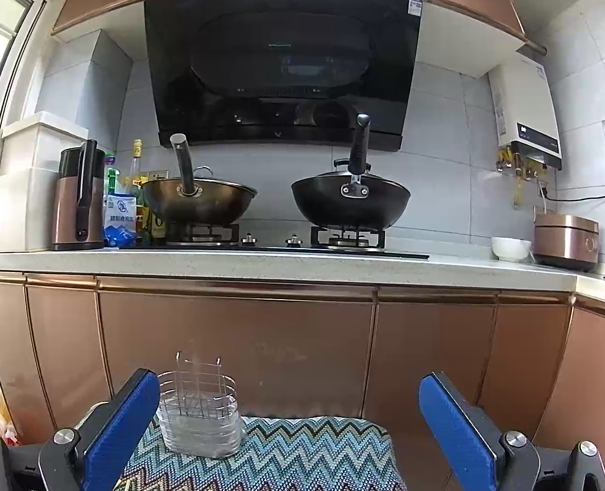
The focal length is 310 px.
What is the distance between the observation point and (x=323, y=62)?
787 mm

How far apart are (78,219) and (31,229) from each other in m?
0.15

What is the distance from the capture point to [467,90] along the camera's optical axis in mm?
1131

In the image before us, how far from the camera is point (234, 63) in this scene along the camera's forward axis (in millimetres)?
784

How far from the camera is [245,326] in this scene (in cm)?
55.1

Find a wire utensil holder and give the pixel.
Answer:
(199, 415)

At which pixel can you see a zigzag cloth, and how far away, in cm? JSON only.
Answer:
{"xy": [322, 461], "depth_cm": 41.5}

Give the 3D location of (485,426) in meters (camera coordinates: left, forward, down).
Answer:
(-0.058, 0.070, 0.054)

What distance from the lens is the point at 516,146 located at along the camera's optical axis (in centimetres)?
102.4

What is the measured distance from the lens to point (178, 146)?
497 mm

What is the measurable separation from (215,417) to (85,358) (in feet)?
1.28

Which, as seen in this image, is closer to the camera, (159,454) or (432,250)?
(159,454)

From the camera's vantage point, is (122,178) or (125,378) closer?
(125,378)

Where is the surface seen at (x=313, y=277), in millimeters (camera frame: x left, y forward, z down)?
(-19, 542, 57)

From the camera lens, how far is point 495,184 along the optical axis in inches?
45.24

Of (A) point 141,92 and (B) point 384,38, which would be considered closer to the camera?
(B) point 384,38

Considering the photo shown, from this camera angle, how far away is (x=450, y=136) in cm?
113.7

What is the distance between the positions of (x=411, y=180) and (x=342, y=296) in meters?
0.77

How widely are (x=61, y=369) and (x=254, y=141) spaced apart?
970 millimetres
